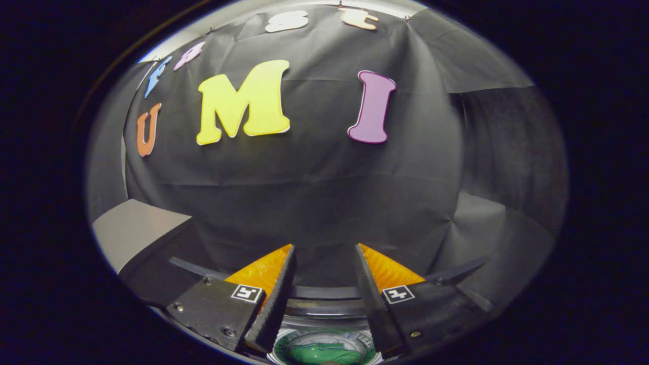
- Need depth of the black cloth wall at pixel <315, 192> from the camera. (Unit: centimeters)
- 57.5 centimeters
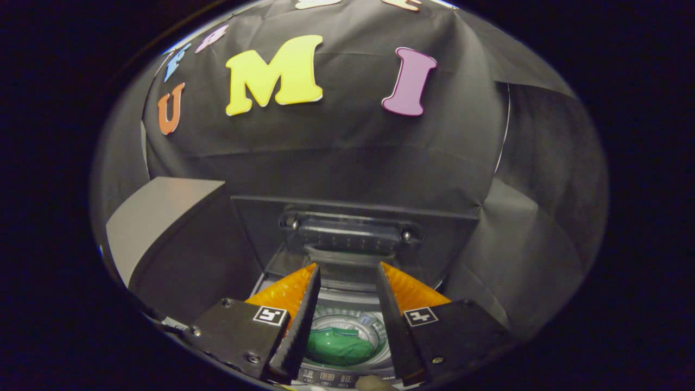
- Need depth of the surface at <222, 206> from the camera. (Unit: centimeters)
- 28.0 centimeters
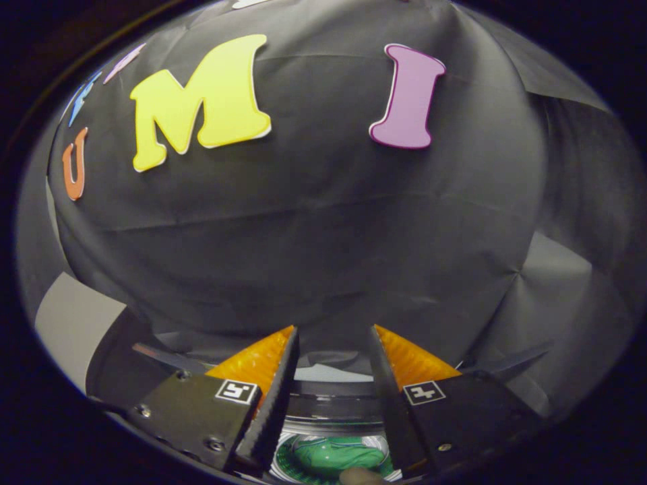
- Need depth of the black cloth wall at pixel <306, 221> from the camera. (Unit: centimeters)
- 49.6 centimeters
